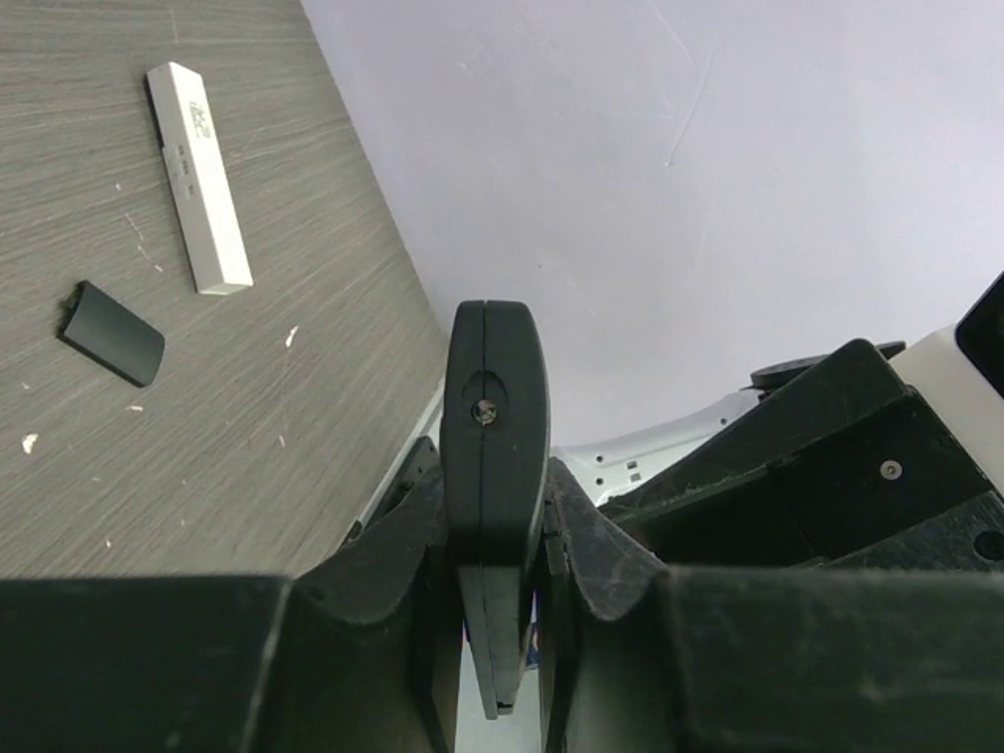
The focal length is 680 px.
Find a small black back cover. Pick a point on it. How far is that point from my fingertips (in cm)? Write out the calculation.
Where the fingertips would meet: pixel (494, 461), depth ≈ 14.9 cm
Small black back cover: pixel (104, 330), depth ≈ 36.4 cm
Ahead = object depth - fingertip depth = 36.4 - 14.9 = 21.5 cm
Right of the fingertips ≈ -21.6 cm
Down from the fingertips ≈ -4.4 cm
Distance = sqrt(ahead^2 + right^2 + down^2) = sqrt(21.5^2 + (-21.6)^2 + (-4.4)^2) = 30.8 cm
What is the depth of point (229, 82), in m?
0.541
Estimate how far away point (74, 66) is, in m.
0.397
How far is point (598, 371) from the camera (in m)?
0.855
